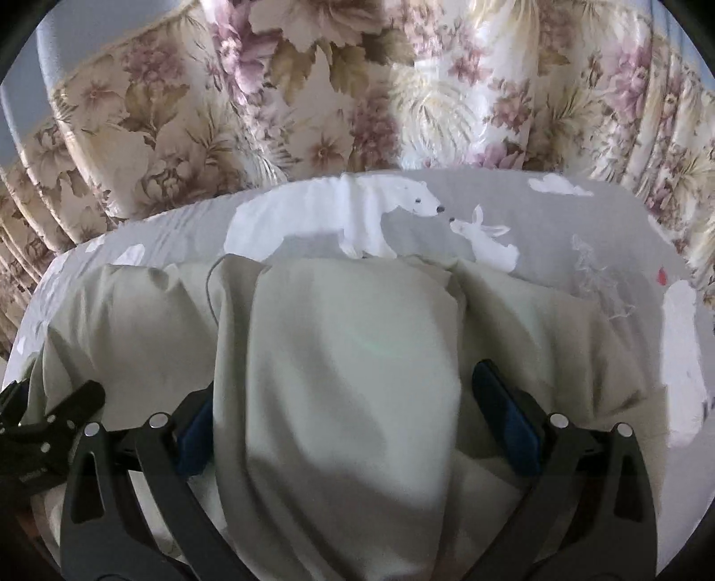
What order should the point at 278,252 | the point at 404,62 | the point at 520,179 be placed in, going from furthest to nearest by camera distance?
the point at 404,62 → the point at 520,179 → the point at 278,252

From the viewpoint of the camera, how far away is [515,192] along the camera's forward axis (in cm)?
19.6

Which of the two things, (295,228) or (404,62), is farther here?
(404,62)

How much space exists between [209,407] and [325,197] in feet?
0.600

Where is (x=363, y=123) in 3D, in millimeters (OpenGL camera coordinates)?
(6, 209, -310)

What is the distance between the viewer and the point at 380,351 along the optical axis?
0.078 m

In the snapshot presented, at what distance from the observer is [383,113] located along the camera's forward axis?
1.002 feet

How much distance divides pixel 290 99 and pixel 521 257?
0.850 feet

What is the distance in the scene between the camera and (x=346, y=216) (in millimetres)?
198

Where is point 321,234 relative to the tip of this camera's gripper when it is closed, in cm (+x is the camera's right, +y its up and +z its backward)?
(-2.7, 7.3, -6.0)

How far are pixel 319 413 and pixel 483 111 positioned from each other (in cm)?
30.3

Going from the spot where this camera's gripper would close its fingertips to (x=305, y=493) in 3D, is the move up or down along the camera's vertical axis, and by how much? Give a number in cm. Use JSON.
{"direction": "down", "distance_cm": 2.3}

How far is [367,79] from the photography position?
26.6 cm

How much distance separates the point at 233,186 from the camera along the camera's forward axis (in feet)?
1.266

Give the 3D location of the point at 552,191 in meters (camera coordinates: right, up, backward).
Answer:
(0.177, 0.087, -0.195)

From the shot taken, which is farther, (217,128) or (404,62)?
(217,128)

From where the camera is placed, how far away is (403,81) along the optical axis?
0.257 metres

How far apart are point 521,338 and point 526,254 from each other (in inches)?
3.14

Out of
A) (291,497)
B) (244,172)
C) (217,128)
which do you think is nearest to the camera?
(291,497)

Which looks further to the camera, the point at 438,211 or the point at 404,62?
the point at 404,62

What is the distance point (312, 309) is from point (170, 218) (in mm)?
263

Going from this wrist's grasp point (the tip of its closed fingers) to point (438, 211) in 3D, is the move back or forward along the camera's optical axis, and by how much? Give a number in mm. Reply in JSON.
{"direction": "forward", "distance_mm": 60}

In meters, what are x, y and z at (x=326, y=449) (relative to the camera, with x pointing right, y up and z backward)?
(-0.009, -0.046, -0.068)

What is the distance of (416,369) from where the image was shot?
7.3 cm

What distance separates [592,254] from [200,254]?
0.305 m

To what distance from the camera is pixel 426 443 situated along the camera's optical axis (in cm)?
6.3

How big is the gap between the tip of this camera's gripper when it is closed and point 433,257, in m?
0.077
